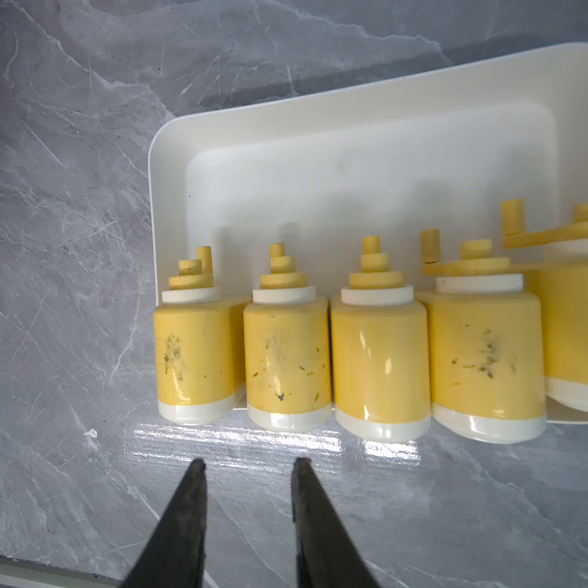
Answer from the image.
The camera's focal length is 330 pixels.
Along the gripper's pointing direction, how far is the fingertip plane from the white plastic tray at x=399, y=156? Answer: 180 millimetres
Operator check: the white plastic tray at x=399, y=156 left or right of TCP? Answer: right
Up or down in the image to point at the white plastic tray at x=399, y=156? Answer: up
